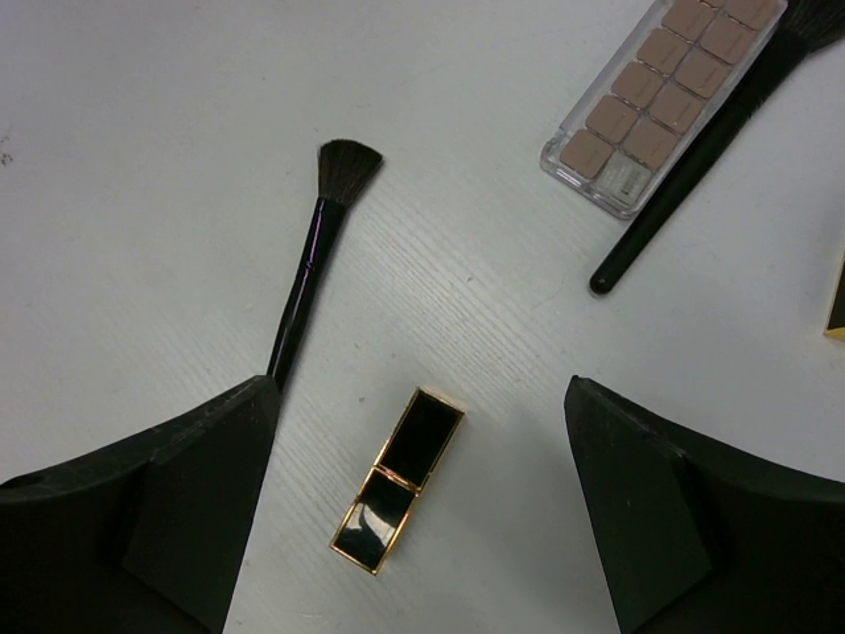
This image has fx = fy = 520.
Operator: If this photo were cropped to just its right half, would most of the pale palette survive the crop? Answer in JSON.
Robot: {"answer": "yes"}
Operator: Were the wrist camera rolled upside down about its lens axis, would the lipstick show up to the left or right of the pale palette? Answer in JSON.
Robot: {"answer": "right"}
